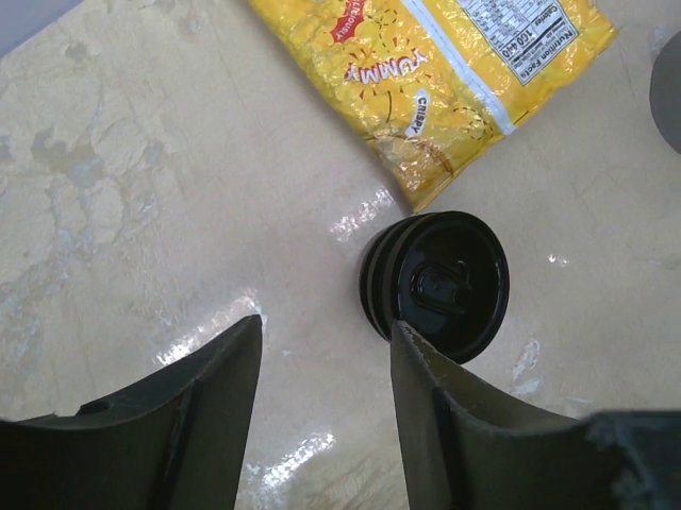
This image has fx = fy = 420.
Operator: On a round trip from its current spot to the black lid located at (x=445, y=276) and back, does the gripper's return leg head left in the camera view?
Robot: yes
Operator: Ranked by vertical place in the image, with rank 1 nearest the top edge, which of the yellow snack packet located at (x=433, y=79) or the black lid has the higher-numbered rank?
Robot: the black lid
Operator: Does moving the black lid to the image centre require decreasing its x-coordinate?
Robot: yes
